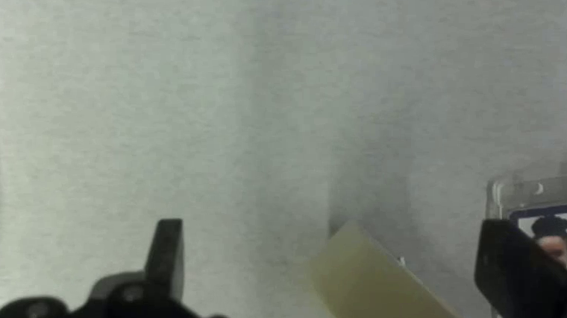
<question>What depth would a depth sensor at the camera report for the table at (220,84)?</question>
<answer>Along the camera's viewing axis, the table at (220,84) is 22.2 cm out.</answer>
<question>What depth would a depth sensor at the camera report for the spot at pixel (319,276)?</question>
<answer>Along the camera's viewing axis, the spot at pixel (319,276) is 22.9 cm out.</answer>
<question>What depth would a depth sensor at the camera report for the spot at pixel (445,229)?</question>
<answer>Along the camera's viewing axis, the spot at pixel (445,229) is 24.6 cm out.</answer>
